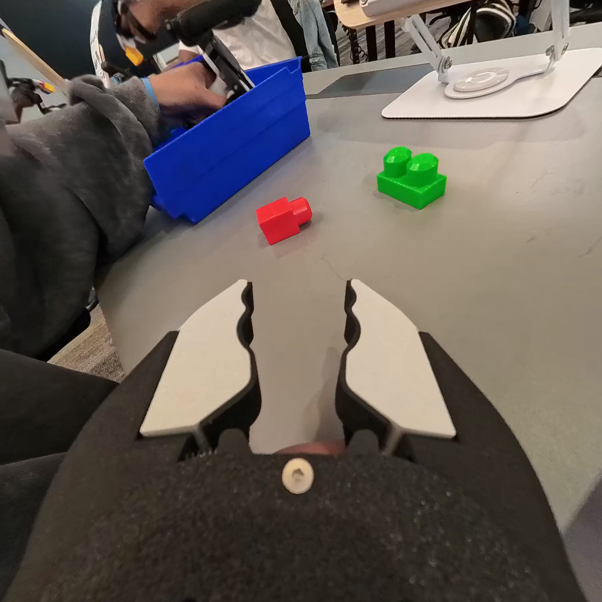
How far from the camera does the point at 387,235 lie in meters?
0.241

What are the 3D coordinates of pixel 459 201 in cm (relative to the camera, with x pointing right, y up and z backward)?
(15.0, 9.4, -23.8)

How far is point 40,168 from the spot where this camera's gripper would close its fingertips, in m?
0.371

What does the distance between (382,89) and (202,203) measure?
0.403m

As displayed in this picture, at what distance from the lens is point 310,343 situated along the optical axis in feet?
0.648

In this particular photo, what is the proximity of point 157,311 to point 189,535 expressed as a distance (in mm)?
282

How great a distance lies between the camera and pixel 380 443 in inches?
2.63

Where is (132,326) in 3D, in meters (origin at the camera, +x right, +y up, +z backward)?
(-0.189, -0.029, -0.282)

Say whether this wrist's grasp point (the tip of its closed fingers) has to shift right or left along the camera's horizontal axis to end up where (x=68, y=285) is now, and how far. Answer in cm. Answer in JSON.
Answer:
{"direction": "left", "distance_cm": 30.8}

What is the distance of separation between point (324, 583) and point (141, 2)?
57.8 cm

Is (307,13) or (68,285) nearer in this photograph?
(68,285)

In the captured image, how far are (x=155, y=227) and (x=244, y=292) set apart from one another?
40.1cm

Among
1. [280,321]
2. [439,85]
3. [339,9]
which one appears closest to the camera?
[280,321]

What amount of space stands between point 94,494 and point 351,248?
0.768 feet

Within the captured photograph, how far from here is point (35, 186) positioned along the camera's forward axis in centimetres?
29.4

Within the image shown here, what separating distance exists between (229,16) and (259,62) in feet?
3.488

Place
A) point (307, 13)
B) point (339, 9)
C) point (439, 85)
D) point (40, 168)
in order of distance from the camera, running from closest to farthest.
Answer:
point (40, 168) → point (339, 9) → point (439, 85) → point (307, 13)

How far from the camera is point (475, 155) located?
271mm

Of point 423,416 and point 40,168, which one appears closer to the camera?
point 423,416

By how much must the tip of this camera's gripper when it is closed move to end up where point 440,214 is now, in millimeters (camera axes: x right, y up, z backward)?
(131, 71, -93)

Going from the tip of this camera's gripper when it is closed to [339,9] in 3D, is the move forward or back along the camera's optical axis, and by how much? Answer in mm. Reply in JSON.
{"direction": "forward", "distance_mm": 186}

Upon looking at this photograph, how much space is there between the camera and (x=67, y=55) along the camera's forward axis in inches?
96.78

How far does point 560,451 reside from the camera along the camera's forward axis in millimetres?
119

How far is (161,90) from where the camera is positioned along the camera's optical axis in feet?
1.134

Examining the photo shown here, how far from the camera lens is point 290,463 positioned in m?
0.051

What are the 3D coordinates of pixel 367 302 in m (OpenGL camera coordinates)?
(0.028, -0.001, -0.107)

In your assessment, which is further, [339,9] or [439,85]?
[439,85]
